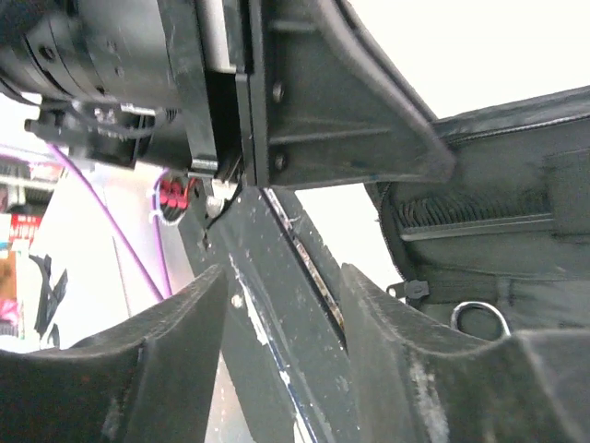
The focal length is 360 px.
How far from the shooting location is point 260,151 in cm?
13.8

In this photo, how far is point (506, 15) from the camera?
0.648 ft

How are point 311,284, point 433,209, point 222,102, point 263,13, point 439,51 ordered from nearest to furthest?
1. point 263,13
2. point 222,102
3. point 433,209
4. point 439,51
5. point 311,284

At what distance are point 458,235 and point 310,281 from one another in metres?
0.127

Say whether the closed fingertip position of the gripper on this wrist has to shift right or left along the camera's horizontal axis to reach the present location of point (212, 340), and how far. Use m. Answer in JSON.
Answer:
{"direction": "left", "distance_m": 0.022}

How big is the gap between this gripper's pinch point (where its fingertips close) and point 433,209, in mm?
87

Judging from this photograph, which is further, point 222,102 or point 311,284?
point 311,284

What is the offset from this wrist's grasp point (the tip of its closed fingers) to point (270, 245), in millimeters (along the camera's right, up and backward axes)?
(-17, 0, -163)

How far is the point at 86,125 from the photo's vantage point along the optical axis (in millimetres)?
295

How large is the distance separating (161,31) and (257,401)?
277mm

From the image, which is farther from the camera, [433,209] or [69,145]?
[69,145]

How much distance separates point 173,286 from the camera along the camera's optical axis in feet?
1.344

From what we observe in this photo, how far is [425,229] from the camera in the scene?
190mm

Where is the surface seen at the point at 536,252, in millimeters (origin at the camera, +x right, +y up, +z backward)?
(113, -14, -169)

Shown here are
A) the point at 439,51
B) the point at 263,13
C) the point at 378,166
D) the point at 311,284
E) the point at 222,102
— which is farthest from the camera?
the point at 311,284

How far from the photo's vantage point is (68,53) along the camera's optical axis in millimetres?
124

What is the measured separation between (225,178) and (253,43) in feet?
0.155

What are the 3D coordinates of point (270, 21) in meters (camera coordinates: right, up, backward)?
(-0.008, 0.062, -0.111)

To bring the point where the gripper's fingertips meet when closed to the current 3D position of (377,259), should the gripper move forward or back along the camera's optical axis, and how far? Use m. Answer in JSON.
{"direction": "forward", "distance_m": 0.089}

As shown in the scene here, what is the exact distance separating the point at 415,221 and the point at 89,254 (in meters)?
0.589

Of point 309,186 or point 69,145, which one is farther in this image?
point 69,145

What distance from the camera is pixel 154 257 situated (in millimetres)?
446

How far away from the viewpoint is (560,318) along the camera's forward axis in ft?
0.545

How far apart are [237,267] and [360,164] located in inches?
8.30

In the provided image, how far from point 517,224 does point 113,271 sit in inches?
20.61

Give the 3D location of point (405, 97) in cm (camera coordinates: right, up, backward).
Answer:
(4.0, 4.7, -13.4)

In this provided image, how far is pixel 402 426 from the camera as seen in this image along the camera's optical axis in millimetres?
69
